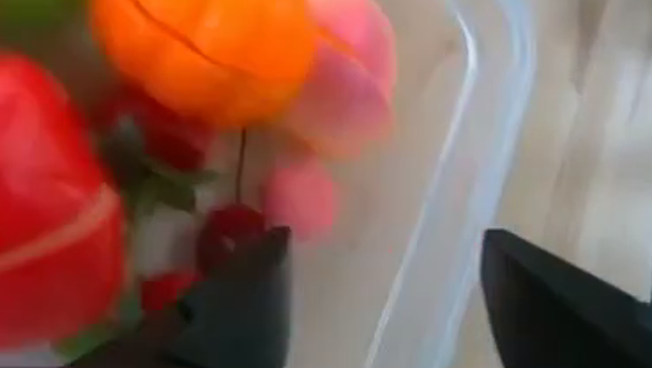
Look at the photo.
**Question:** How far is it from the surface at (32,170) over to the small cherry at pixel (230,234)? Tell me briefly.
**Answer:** roughly 7.5 centimeters

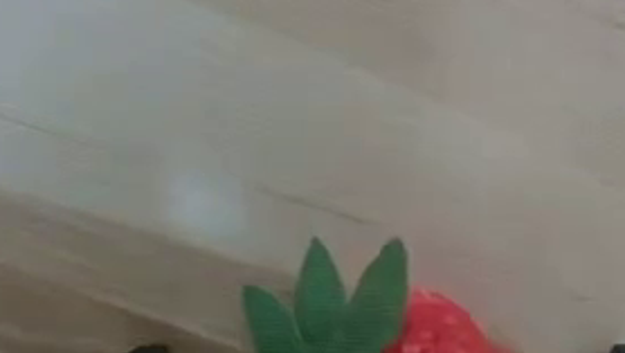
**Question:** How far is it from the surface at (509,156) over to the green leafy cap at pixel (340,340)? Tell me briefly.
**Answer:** roughly 3.5 centimeters

